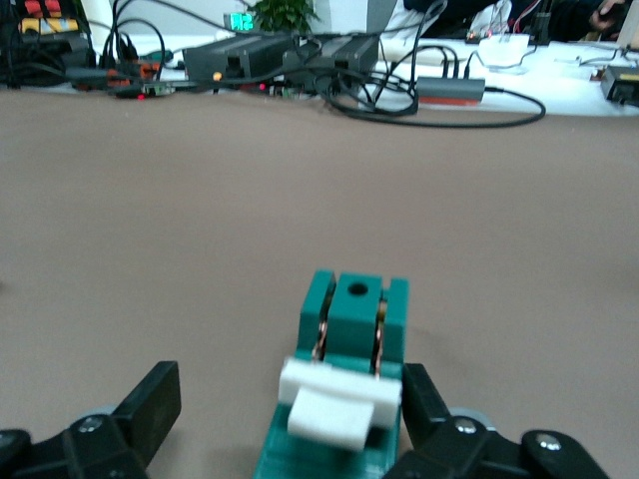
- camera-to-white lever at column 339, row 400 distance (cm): 11.7
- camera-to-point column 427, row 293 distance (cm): 22.6
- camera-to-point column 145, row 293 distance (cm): 23.2
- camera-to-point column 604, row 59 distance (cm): 79.6
